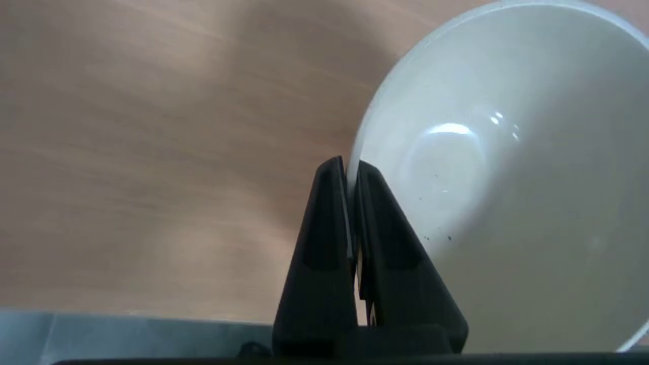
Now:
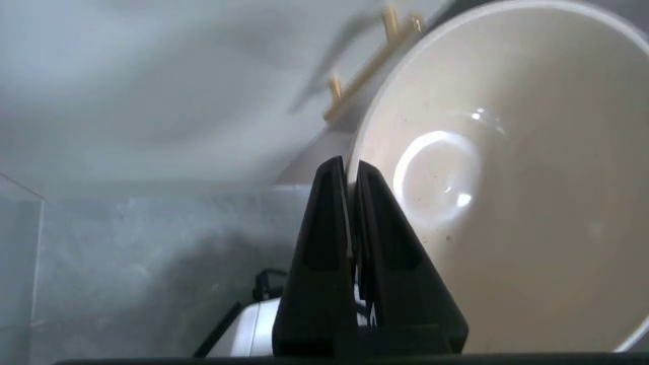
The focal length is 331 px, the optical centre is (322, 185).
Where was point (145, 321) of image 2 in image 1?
out of view
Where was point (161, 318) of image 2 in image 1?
out of view
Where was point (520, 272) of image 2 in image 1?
out of view
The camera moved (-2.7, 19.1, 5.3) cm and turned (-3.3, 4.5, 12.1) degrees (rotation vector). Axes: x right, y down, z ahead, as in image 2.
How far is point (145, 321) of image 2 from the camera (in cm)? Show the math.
Match in image 1: out of view, so can't triangulate
Depth by eye ≈ 69.3 cm
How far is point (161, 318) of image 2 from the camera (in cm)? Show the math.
Match in image 1: out of view, so can't triangulate
Depth by eye ≈ 70.7 cm
